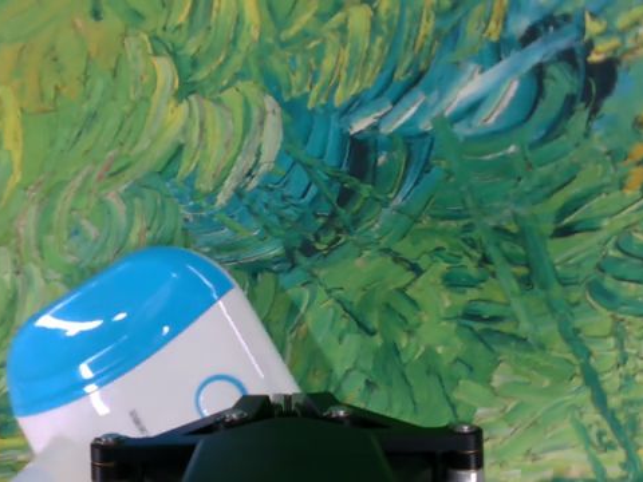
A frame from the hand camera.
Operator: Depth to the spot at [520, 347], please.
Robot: around 284 mm
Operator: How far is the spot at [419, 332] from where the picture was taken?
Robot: around 293 mm
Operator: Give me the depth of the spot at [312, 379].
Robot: around 307 mm
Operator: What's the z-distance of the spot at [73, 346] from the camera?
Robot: around 311 mm
